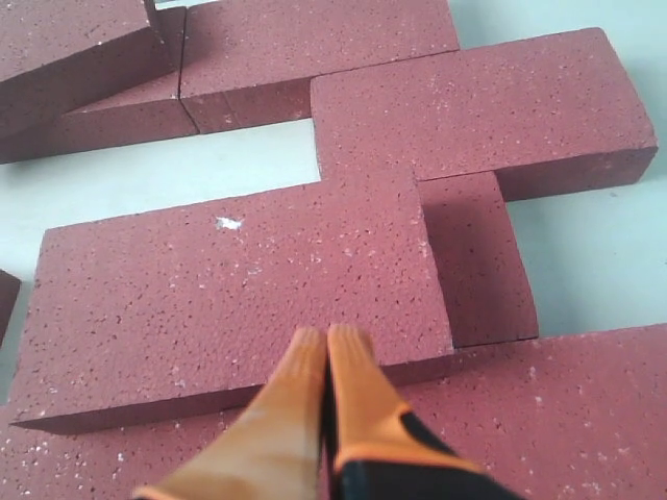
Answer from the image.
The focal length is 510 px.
Input: Give the depth of the brick @ [545, 111] relative to the camera. (Unit: mm) No need to be exact. Digits only.
Output: 377
Input: to reach the brick @ [545, 111] do the jaws go right?
Output: Yes
Input: Distance, please: fingertips to the propped dark-red paver @ [485, 286]. (Unit: mm) No need to be exact. Digits only.
Output: 223
Input: Give the up/down error between the gripper's forward axis and the brick @ [545, 111], measured in the wrist camera view. (Unit: mm) No need to be exact. Digits only. Use signs: + is up.
Output: +20
